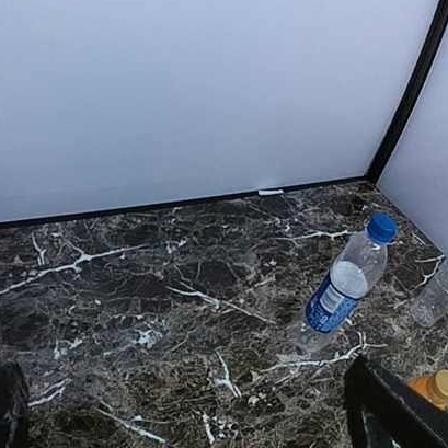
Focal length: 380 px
Want the white barcode farther from the image centre? Push it from which side, left or right?
A. left
B. right

A

In a Cartesian frame with y pointing up over the image, would subtracting the y of the blue cap @ (381, 229) from the y of the white barcode give a positive or negative number?
A. negative
B. positive

A

